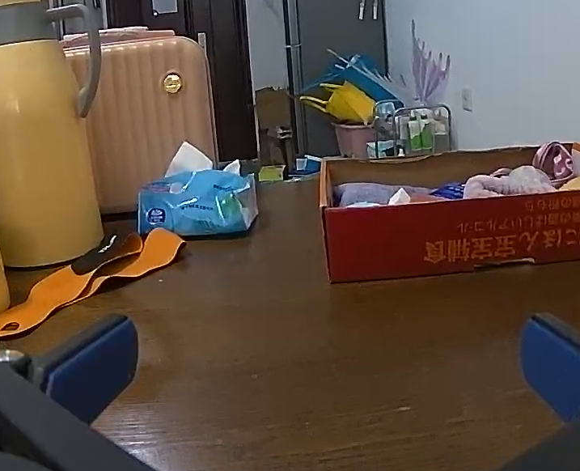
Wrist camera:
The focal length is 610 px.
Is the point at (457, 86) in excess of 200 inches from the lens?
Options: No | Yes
No
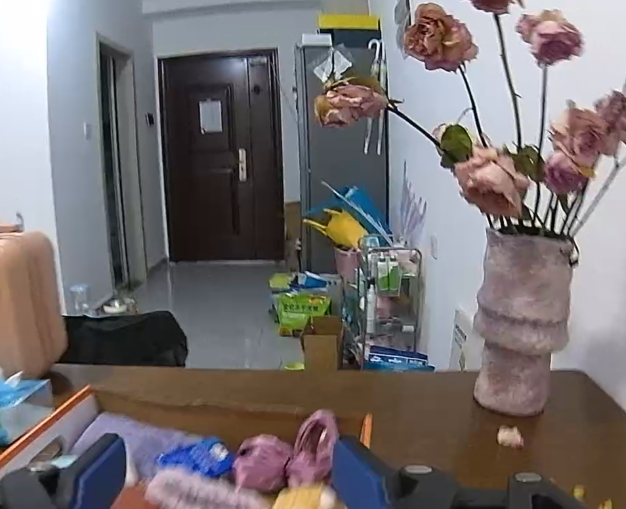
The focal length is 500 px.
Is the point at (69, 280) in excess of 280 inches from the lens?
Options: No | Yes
No
